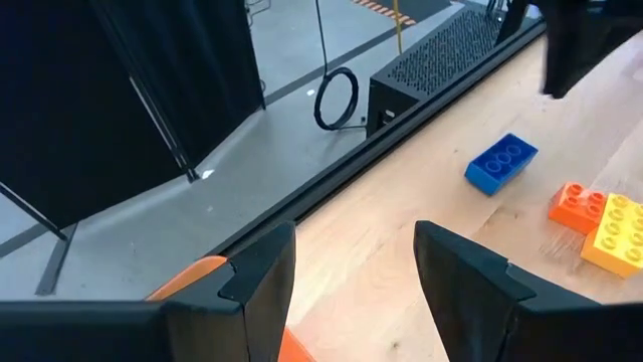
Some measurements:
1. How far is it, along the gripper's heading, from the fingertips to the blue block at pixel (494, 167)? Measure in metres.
About 0.189 m along the axis.
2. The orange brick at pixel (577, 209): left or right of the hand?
The orange brick at pixel (577, 209)? right.
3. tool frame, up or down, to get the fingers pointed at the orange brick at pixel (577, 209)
In the tool frame, the vertical direction toward the orange brick at pixel (577, 209) is down.
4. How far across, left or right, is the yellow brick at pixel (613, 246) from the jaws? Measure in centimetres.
For the yellow brick at pixel (613, 246): 20.8 cm to the right.
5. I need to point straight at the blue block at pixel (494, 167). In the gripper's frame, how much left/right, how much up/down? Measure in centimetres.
Aligning the claw with the blue block at pixel (494, 167) in the gripper frame takes 14.6 cm to the right and 3.2 cm down.
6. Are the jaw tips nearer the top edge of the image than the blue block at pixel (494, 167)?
No.
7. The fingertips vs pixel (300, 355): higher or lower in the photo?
In the photo, the fingertips appear higher than pixel (300, 355).
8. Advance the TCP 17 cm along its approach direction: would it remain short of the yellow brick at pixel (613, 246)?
No
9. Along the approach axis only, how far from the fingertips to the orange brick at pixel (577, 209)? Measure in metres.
About 0.149 m, forward only.
